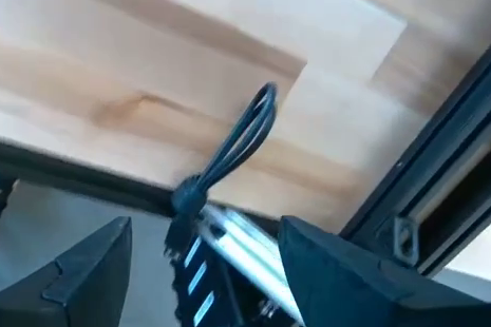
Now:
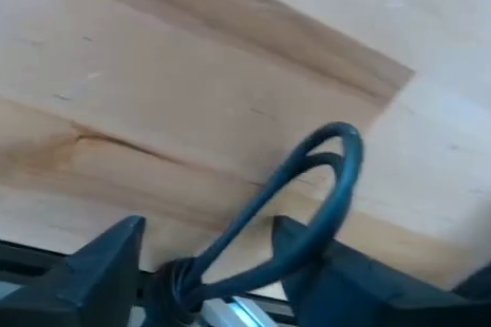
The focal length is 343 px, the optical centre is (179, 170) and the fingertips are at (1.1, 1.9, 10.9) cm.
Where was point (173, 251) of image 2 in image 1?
[189, 169]
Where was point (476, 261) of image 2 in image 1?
[371, 183]
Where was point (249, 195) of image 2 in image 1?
[229, 132]
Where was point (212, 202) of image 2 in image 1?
[210, 137]
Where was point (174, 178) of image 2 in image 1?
[190, 122]
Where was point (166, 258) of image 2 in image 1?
[186, 176]
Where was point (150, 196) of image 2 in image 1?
[178, 134]
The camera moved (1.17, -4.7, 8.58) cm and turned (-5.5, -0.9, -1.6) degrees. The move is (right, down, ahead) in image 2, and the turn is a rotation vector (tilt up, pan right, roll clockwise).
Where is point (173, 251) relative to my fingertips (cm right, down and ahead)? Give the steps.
In image 1: (189, 169)
Lens distortion: small
Corrected for the turn = (189, 169) rotated by (5.5, 0.9, 1.6) degrees = (195, 136)
Disparity in y = 136 - 251 = -115 px
Pixels from centre = 136 - 170 = -34 px
Depth = (focal length * move down - pixels from centre * move ahead) / disparity = (343 * (-4.7) - (-34) * 8.58) / (-115) = (-1612.1 - (-291.72)) / (-115) = -1320.38 / (-115) = 11.5 cm
Right of the camera = (x - centre x) * depth / focal length = (173 - 179) * 11.5 / 343 = -0.2 cm
Down from the camera = (y - centre y) * depth / focal length = (251 - 170) * 11.5 / 343 = 2.7 cm
From the fingertips = (right, down, depth) - fingertips = (-0.2, 2.7, 11.5) - (1.1, 1.9, 10.9) = (-1.3, 0.8, 0.6) cm
Would the fingertips close on that exact spot? maybe
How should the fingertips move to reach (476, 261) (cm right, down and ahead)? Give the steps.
In image 1: (371, 183)
Lens distortion: small
Corrected for the turn = (371, 183) rotated by (5.5, 0.9, 1.6) degrees = (378, 156)
Disparity in y = 156 - 261 = -105 px
Pixels from centre = 156 - 170 = -14 px
Depth = (focal length * move down - pixels from centre * move ahead) / disparity = (343 * (-4.7) - (-14) * 8.58) / (-105) = (-1612.1 - (-120.12)) / (-105) = -1491.98 / (-105) = 14.2 cm
Right of the camera: about 12.5 cm
Down from the camera: about 3.8 cm
From the fingertips = (right, down, depth) - fingertips = (12.5, 3.8, 14.2) - (1.1, 1.9, 10.9) = (11.4, 1.9, 3.3) cm
Would the fingertips close on that exact spot? no
